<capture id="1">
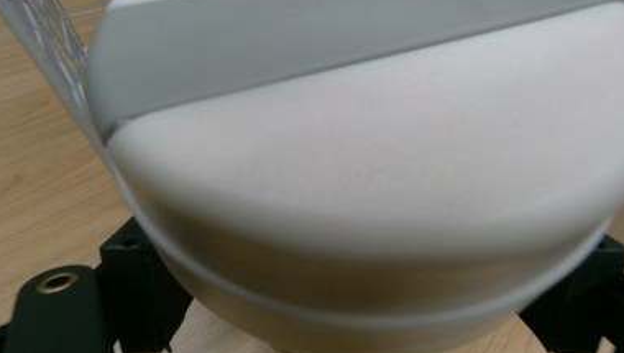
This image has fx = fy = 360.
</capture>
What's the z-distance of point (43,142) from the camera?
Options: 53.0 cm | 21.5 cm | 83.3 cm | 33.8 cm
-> 21.5 cm
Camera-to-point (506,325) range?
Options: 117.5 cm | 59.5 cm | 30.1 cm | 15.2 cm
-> 15.2 cm
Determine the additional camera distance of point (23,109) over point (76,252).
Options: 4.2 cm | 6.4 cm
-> 6.4 cm
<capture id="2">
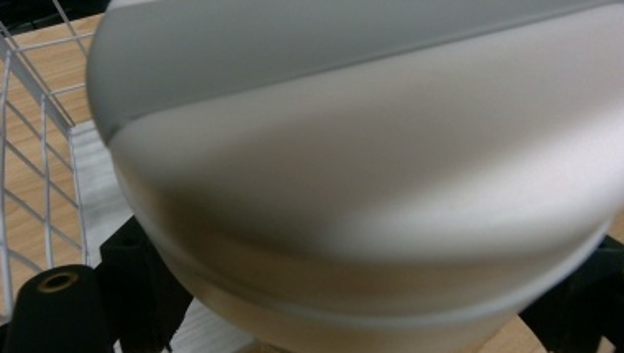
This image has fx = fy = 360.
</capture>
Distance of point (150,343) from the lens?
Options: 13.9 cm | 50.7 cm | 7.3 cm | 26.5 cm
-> 7.3 cm
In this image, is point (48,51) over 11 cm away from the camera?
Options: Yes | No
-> Yes
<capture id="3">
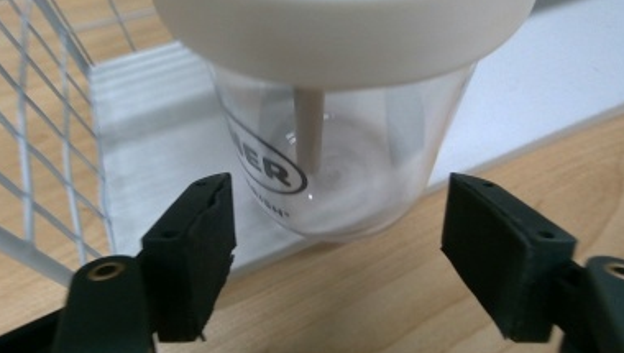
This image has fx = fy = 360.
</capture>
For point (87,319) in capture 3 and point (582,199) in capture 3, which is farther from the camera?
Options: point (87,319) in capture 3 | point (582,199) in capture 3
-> point (582,199) in capture 3
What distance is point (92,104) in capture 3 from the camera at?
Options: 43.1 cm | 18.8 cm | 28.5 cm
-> 18.8 cm
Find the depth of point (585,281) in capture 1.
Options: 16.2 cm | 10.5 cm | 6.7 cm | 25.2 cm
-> 6.7 cm
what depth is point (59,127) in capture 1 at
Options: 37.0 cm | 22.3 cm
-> 22.3 cm
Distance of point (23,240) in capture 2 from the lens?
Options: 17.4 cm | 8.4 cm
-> 17.4 cm
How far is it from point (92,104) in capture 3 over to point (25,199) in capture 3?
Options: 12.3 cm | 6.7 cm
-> 12.3 cm
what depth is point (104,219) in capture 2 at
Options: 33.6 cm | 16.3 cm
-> 16.3 cm
